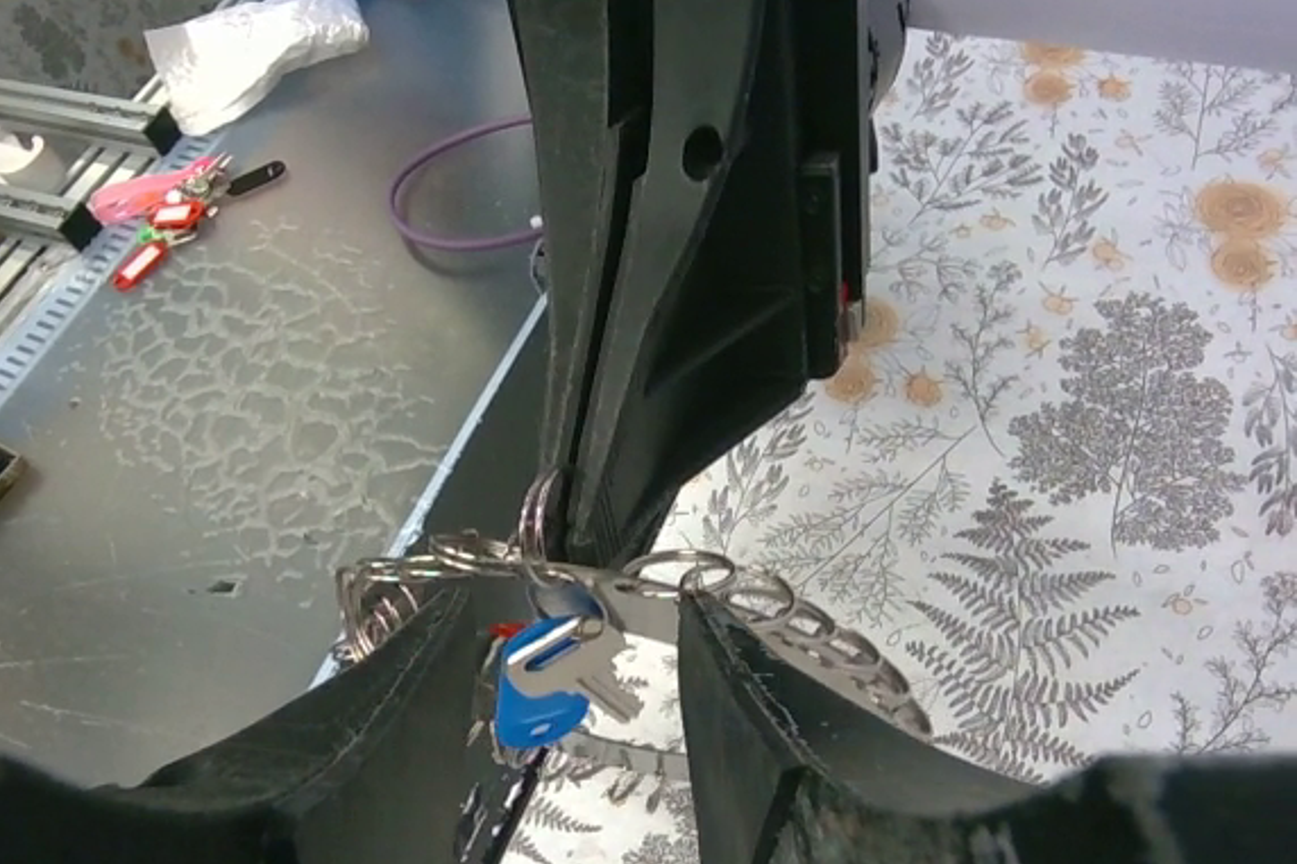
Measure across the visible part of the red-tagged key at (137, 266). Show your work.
Actual size ≈ 4.7 cm
Edges: (117, 287), (162, 242)
Size in the image = √((162 − 117)² + (287 − 242)²) = 64 px
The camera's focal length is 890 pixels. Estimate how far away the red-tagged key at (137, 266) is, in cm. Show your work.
Distance from the camera = focal length × actual size ÷ size in the image = 890 × 4.7 ÷ 64 = 65.4 cm
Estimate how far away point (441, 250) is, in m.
0.604
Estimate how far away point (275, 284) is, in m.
0.620
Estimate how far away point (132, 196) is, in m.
0.689
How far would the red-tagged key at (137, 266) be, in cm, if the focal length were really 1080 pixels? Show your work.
Distance from the camera = focal length × actual size ÷ size in the image = 1080 × 4.7 ÷ 64 = 79.3 cm
